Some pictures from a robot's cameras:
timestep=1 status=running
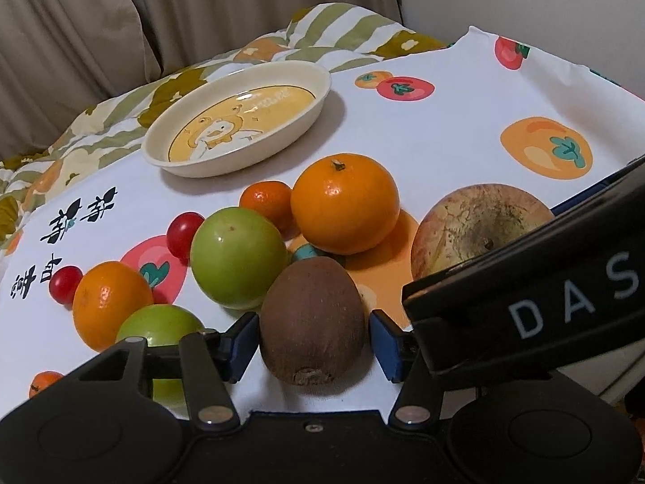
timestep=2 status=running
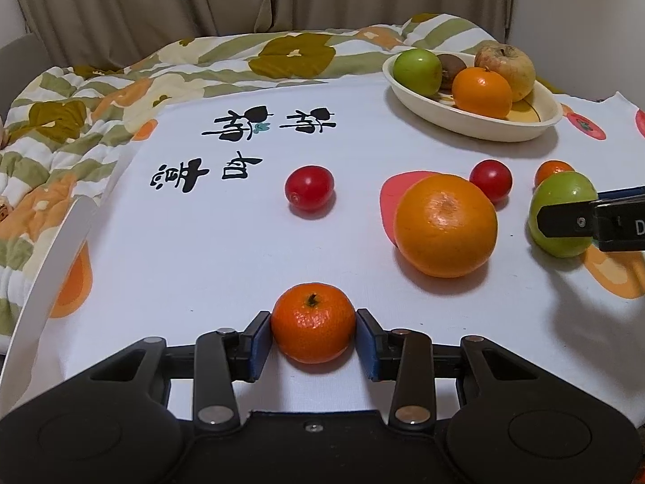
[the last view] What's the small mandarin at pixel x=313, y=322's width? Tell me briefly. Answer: The real width of the small mandarin at pixel x=313, y=322 is roughly 1.4 inches.
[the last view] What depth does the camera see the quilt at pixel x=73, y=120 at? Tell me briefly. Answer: The quilt at pixel x=73, y=120 lies at roughly 30.4 inches from the camera.
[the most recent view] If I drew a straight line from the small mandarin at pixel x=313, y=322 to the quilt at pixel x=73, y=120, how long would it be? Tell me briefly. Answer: From the small mandarin at pixel x=313, y=322 to the quilt at pixel x=73, y=120 it is 41.5 inches.
